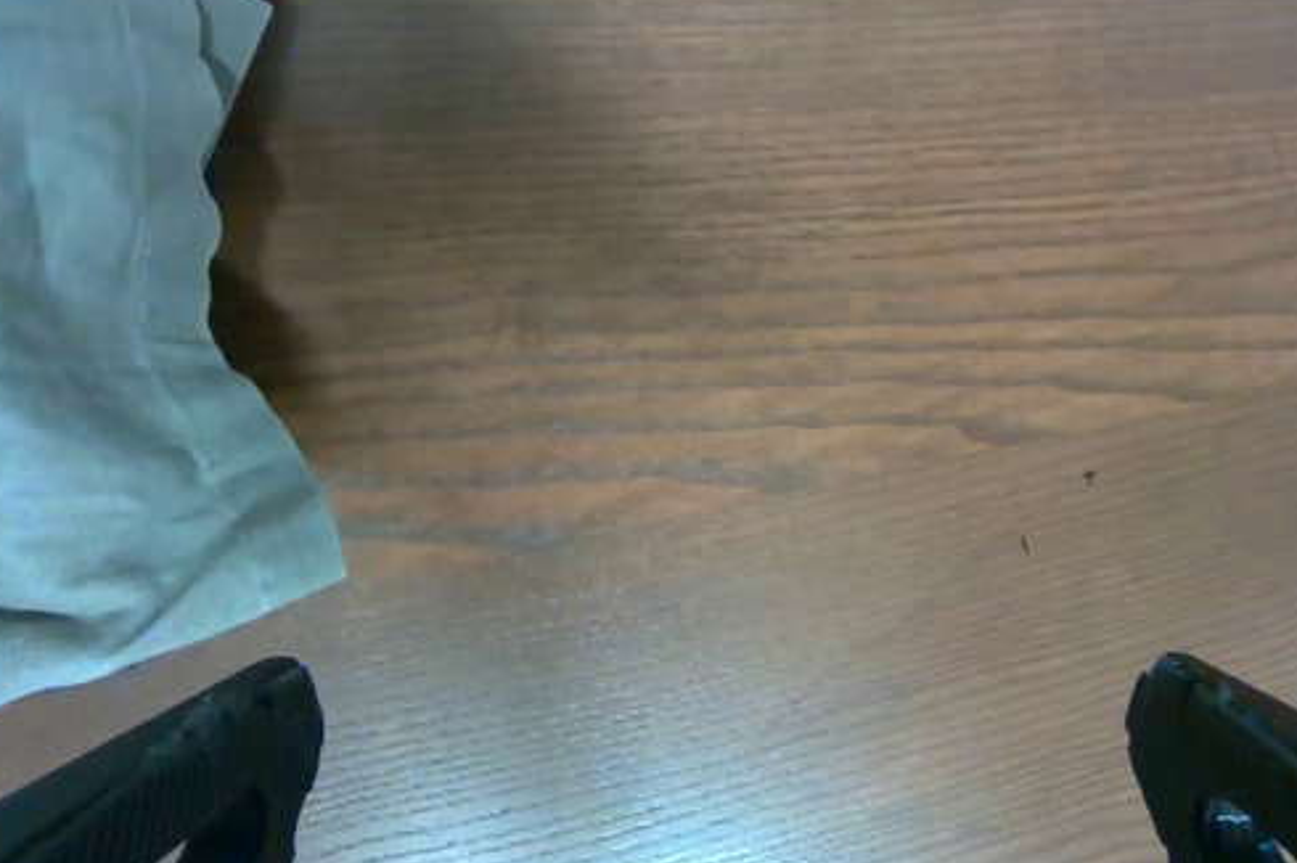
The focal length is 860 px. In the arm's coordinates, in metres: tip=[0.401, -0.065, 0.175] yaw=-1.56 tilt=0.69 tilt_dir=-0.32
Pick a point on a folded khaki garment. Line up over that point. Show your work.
Folded khaki garment: at (9, 318)
Where the gripper would land: (574, 610)
Error right in the picture: about -0.122 m
Error up in the picture: about 0.061 m
Picture right, in the arm's axes = (cos(yaw), sin(yaw)) = (cos(-1.56), sin(-1.56)) = (0.011, -1.000)
Picture up, in the arm's axes = (-sin(yaw), cos(yaw)) = (1.000, 0.011)
Move = error right * picture right + error up * picture up = -0.122 * (0.011, -1.000) + 0.061 * (1.000, 0.011) = (0.060, 0.123) m
Target = tip + move = (0.401, -0.065) + (0.060, 0.123) = (0.461, 0.058) m
Length of the move = sqrt(0.060^2 + 0.123^2) = 0.137 m
Lined up before moving (within 0.02 m)? 0.137 >= 0.02, so no
